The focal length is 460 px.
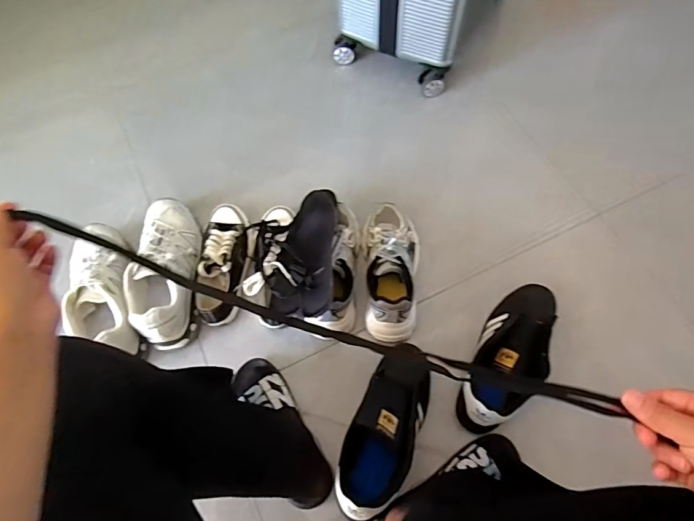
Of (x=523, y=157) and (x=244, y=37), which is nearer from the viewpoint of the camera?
(x=523, y=157)

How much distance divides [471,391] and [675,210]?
0.587 meters

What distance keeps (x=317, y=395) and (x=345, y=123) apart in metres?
0.678

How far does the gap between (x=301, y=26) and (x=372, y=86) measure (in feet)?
1.061

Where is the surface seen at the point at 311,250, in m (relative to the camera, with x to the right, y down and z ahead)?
(-0.063, -0.018, 0.818)

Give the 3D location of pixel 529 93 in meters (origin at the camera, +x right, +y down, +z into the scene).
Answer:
(0.443, -0.405, 1.119)

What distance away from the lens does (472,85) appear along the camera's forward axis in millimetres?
1172

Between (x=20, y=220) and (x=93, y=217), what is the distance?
0.714 m

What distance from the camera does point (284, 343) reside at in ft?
2.841

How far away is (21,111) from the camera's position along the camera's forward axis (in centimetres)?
158.2

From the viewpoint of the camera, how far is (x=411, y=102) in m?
1.165

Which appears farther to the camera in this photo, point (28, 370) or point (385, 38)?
point (385, 38)

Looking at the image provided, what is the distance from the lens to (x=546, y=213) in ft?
3.355

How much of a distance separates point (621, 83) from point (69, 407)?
119.8cm

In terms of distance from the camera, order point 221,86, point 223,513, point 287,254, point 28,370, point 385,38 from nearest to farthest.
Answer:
1. point 28,370
2. point 223,513
3. point 287,254
4. point 385,38
5. point 221,86

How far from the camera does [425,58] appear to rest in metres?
1.042

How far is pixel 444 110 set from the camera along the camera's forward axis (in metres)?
1.142

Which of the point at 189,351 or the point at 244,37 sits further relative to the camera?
the point at 244,37

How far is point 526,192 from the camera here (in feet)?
3.453

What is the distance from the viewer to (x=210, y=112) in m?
1.175

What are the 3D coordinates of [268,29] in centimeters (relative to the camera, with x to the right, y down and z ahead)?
(-23.0, -67.1, 133.9)

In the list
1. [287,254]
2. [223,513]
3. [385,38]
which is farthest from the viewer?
[385,38]

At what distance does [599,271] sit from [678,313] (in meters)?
0.162
